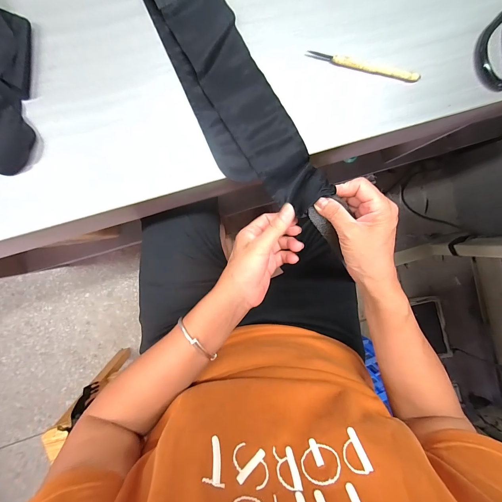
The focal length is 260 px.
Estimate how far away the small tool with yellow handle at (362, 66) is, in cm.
32.6
